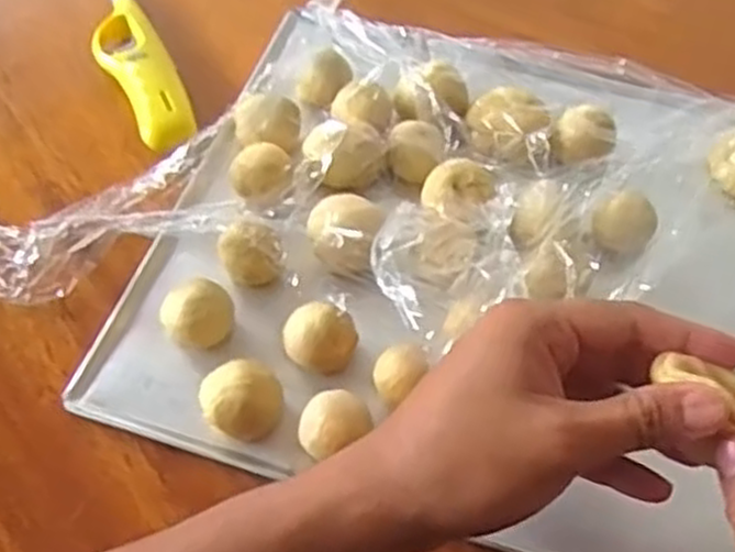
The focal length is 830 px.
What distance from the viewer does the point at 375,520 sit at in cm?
29.1

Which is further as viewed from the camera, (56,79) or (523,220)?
(56,79)

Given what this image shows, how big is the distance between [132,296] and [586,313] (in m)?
0.24

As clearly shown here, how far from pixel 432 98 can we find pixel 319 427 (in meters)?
0.22

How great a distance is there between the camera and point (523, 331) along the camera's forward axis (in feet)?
1.02

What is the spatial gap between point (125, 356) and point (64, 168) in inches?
5.69

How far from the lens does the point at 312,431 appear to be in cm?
37.9

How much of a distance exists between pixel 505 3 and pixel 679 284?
263 mm

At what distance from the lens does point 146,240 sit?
45.5 centimetres

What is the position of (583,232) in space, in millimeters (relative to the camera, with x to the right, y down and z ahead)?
(124, -24, 482)

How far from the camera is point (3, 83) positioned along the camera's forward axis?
54.0cm

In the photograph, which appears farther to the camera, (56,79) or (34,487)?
(56,79)

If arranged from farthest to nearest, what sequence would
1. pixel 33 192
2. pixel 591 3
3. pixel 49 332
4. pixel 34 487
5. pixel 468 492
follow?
pixel 591 3
pixel 33 192
pixel 49 332
pixel 34 487
pixel 468 492

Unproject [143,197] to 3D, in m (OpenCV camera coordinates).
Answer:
(-0.129, -0.045, 0.480)

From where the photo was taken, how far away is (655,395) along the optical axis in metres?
0.31

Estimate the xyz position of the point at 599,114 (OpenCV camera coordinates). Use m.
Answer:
(0.136, -0.094, 0.499)

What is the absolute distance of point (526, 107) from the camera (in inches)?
19.81

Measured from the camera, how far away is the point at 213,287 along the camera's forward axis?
1.357 ft

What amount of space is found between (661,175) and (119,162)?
1.050 feet

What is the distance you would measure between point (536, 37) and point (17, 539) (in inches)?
18.30

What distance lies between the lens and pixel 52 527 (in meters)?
0.37

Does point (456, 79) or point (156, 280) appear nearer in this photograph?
point (156, 280)

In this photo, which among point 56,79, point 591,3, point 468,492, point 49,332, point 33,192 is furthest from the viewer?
point 591,3
